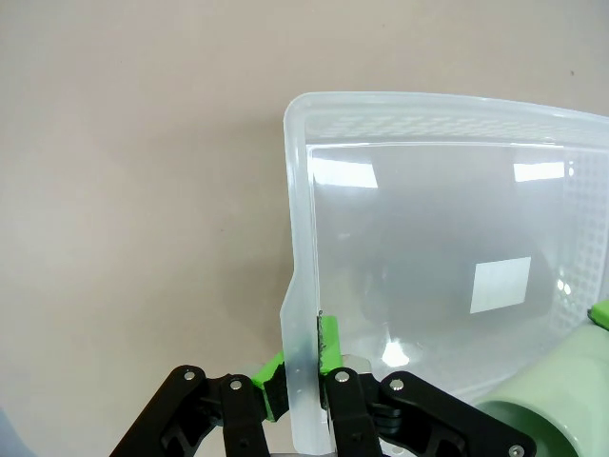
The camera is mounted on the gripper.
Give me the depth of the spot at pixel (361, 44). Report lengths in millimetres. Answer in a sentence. Seen from the camera, the spot at pixel (361, 44) lies at a depth of 194 millimetres.
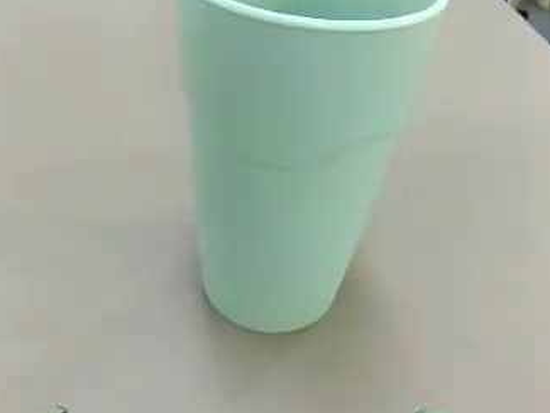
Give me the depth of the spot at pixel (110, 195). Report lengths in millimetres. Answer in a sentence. Seen from the camera, the spot at pixel (110, 195) lies at a depth of 328 millimetres.
